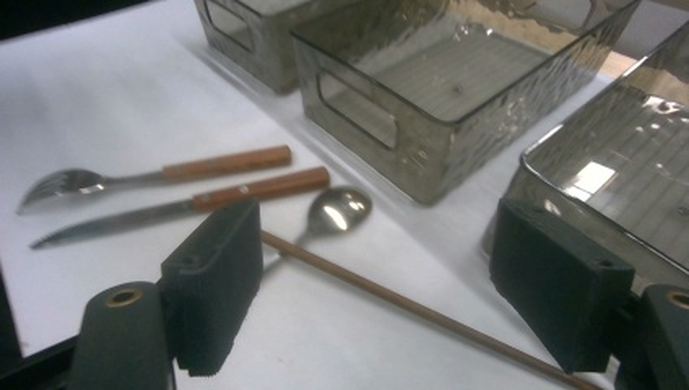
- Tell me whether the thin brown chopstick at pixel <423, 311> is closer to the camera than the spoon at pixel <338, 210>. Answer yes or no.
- yes
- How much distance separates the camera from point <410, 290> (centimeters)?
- Approximately 21.2 centimeters.
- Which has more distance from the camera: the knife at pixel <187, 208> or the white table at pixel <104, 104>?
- It's the white table.
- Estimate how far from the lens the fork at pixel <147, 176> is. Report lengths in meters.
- The camera is 0.267 meters from the fork at pixel <147, 176>.
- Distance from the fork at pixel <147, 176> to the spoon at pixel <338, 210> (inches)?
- roughly 5.9 inches
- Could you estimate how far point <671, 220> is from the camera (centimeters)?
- Its depth is about 23.9 centimeters.
